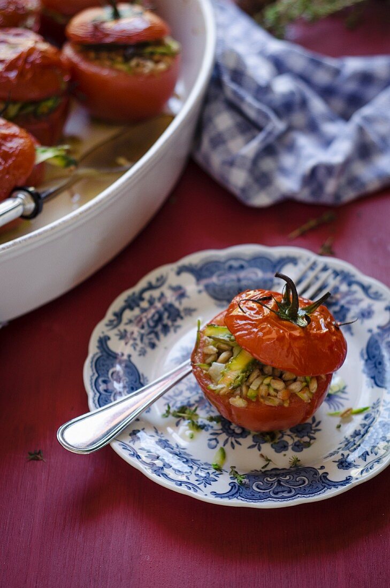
How far is the tomato lid with stem at (x=287, y=330) away from the silver fork at (x=142, y=399)?
A) 5.8 cm B) 14.5 cm C) 23.1 cm D) 9.2 cm
=> D
depth of the surface at (x=251, y=320)
A) 13.3 cm B) 7.3 cm C) 24.1 cm D) 43.9 cm
=> D
Which is closer: the green herb on table at (x=313, y=224), the tomato lid with stem at (x=287, y=330)?
A) the green herb on table B) the tomato lid with stem
=> B
How much more distant from the viewpoint is the surface at (x=162, y=52) than the surface at (x=81, y=345)?
A) 3.9 cm B) 8.5 cm C) 1.8 cm D) 18.3 cm
=> B
Give the 3D distance separating the surface at (x=162, y=52) and the green herb on table at (x=313, y=224).
A) 29.8 cm B) 9.0 cm C) 16.3 cm D) 54.2 cm
=> C
